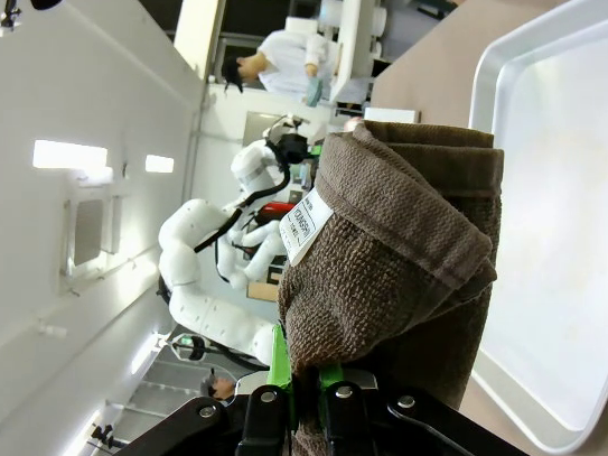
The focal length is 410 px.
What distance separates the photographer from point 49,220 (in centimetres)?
239.9

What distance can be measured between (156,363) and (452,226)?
17.521ft

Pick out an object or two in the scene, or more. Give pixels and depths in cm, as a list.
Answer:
- folded brown towel (402, 273): 10.9 cm

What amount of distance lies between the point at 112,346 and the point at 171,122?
2729mm

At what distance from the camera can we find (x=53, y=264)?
8.148 ft

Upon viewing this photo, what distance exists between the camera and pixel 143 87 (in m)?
3.738

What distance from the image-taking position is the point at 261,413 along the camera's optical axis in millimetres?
92

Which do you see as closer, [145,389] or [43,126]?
[43,126]

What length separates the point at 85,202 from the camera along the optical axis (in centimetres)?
289.8

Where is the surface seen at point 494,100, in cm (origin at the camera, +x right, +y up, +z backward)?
(23.0, 15.3, -44.0)

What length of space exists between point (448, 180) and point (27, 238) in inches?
105.46

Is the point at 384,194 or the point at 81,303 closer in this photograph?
the point at 384,194

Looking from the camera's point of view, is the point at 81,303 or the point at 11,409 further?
the point at 81,303

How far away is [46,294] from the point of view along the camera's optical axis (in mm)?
2407

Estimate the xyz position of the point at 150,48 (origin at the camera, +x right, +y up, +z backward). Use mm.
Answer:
(-1556, 1832, -3702)

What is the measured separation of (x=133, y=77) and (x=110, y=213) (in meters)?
1.291

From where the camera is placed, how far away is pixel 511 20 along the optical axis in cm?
40.3

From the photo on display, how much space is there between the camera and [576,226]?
0.939 ft
